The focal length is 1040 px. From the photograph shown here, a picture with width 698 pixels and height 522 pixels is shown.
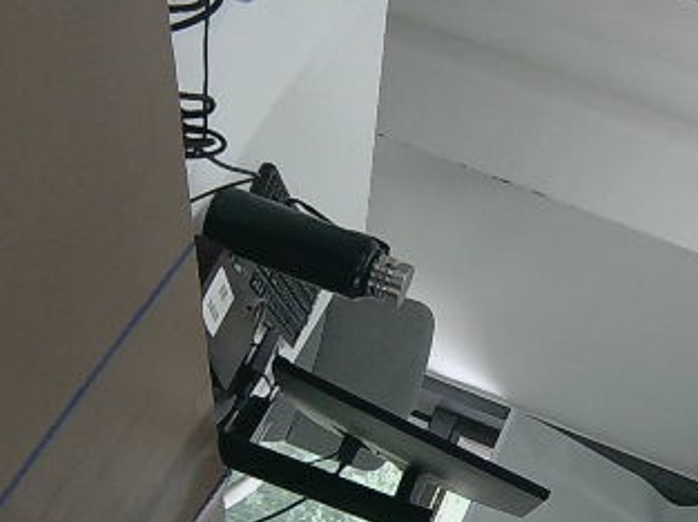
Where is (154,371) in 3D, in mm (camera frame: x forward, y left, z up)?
(864, 158, -91)

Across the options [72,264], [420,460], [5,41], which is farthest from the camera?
[420,460]

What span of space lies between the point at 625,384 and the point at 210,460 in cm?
192.8

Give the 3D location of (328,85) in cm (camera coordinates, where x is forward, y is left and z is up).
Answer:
(136.8, 2.4, 22.5)

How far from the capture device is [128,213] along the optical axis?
0.719 m

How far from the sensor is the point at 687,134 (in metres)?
2.527

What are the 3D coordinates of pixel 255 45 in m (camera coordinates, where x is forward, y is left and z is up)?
(1.099, 0.094, 0.220)

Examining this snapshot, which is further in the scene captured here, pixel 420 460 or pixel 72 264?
pixel 420 460

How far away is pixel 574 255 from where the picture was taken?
2502 millimetres

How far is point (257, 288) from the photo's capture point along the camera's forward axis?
130.3cm

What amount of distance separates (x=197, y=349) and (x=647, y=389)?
2.084 meters

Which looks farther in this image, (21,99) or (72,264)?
(72,264)

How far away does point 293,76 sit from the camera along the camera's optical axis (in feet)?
4.048

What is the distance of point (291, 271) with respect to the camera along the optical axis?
1128 millimetres

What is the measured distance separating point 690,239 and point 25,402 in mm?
1946

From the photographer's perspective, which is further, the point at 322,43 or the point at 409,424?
the point at 322,43

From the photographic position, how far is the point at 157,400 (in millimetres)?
893

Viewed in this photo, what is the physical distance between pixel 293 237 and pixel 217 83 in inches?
6.99

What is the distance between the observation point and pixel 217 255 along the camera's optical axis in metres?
1.025

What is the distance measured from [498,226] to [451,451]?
1565mm

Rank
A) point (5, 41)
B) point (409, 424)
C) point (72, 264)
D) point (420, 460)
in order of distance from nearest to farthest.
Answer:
1. point (5, 41)
2. point (72, 264)
3. point (409, 424)
4. point (420, 460)

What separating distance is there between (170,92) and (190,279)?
19.9 centimetres

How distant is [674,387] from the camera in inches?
107.00
